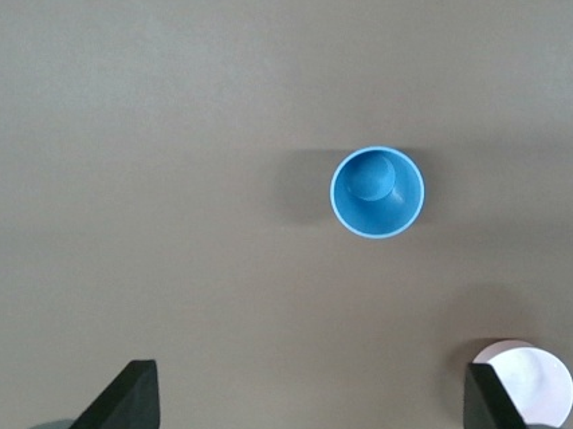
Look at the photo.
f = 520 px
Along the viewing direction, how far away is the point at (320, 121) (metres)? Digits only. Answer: 0.55
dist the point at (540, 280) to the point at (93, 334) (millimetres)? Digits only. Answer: 516
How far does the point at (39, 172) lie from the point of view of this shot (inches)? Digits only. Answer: 23
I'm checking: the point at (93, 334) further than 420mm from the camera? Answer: Yes
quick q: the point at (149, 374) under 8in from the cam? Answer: Yes
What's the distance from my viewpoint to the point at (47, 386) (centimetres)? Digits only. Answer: 64
